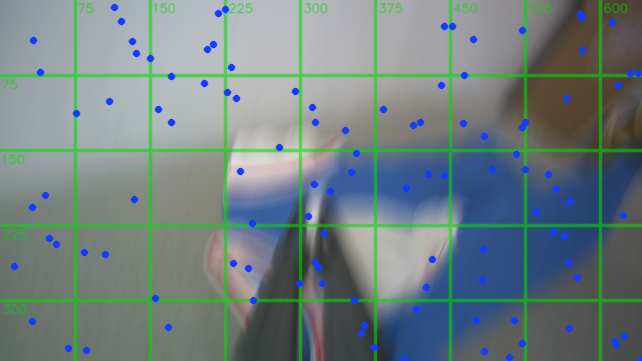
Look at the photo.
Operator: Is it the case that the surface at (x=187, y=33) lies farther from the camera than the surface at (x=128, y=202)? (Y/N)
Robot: Y.
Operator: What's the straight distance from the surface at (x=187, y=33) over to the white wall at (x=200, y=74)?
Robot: 6.4 cm.
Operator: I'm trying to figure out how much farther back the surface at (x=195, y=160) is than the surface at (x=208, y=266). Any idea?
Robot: 11.0 cm.
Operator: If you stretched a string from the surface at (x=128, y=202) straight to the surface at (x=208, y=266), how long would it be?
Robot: 14.0 cm.
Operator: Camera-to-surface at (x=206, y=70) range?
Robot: 39.3 cm.
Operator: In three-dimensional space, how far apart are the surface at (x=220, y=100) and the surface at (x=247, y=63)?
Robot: 7.9 cm.
